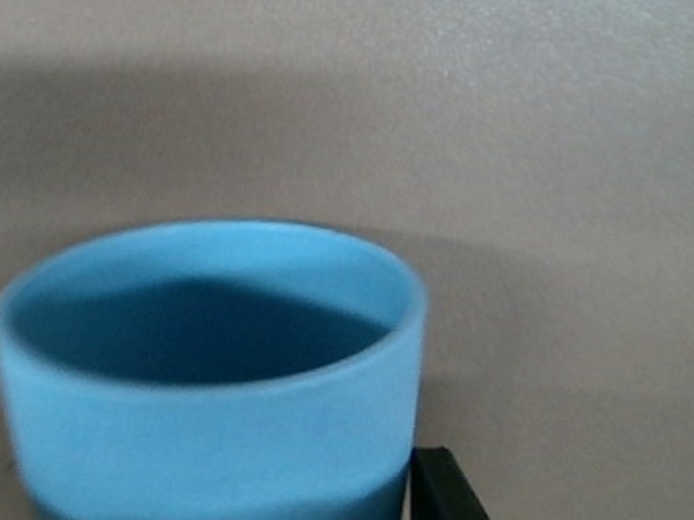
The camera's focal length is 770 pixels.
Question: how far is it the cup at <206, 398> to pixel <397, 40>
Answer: ~89 mm

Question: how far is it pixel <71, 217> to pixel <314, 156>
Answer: ~56 mm

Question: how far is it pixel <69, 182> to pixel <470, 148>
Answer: ~88 mm

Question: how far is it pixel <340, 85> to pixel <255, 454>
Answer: ~82 mm

